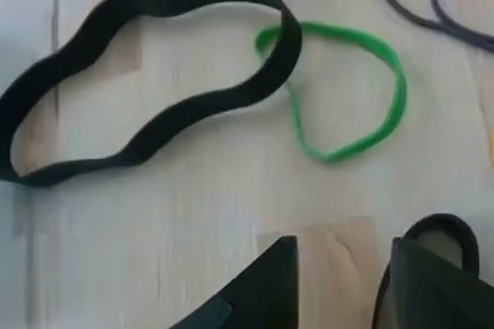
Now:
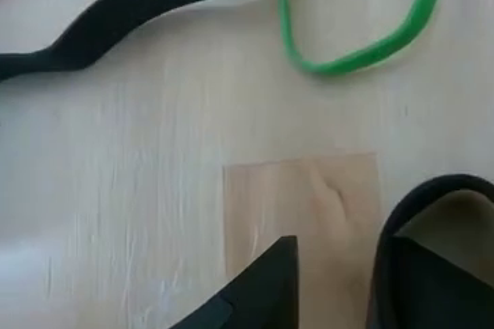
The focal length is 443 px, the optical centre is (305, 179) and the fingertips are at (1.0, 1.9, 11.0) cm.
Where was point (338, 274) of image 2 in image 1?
[349, 309]
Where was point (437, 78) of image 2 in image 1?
[412, 158]
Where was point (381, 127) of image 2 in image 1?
[375, 197]
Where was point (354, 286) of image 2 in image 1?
[363, 318]
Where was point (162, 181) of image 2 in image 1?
[209, 250]
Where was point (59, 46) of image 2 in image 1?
[123, 151]
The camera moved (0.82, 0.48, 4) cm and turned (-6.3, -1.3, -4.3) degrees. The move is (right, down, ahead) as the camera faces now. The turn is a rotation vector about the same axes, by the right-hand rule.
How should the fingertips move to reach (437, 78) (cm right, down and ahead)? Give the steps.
Same point in image 1: (412, 158)
Lens distortion: small
Without the rotation = (412, 158) rotated by (6.3, 1.3, 4.3) degrees = (427, 117)
Shift in y = 117 - 78 = 39 px
Pixels from centre = 117 - 179 = -62 px
Depth = (focal length · move down - pixels from centre · move ahead) / shift = (443 · 0.48 - (-62) · 4) / 39 = (212.64 - (-248)) / 39 = 460.64 / 39 = 11.8 cm
Right of the camera = (x - centre x) · depth / focal length = (437 - 305) · 11.8 / 443 = 3.5 cm
Down from the camera = (y - centre y) · depth / focal length = (78 - 179) · 11.8 / 443 = -2.7 cm
From the fingertips = (right, down, depth) - fingertips = (3.5, -2.7, 11.8) - (1.0, 1.9, 11.0) = (2.5, -4.6, 0.8) cm
Between the fingers? no
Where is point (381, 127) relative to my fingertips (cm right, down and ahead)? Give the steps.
Same point in image 1: (375, 197)
Lens distortion: small
Without the rotation = (375, 197) rotated by (6.3, 1.3, 4.3) degrees = (386, 154)
Shift in y = 154 - 127 = 27 px
Pixels from centre = 154 - 179 = -25 px
Depth = (focal length · move down - pixels from centre · move ahead) / shift = (443 · 0.48 - (-25) · 4) / 27 = (212.64 - (-100)) / 27 = 312.64 / 27 = 11.6 cm
Right of the camera = (x - centre x) · depth / focal length = (381 - 305) · 11.6 / 443 = 2.0 cm
Down from the camera = (y - centre y) · depth / focal length = (127 - 179) · 11.6 / 443 = -1.4 cm
From the fingertips = (right, down, depth) - fingertips = (2.0, -1.4, 11.6) - (1.0, 1.9, 11.0) = (1.0, -3.3, 0.6) cm
Between the fingers? no
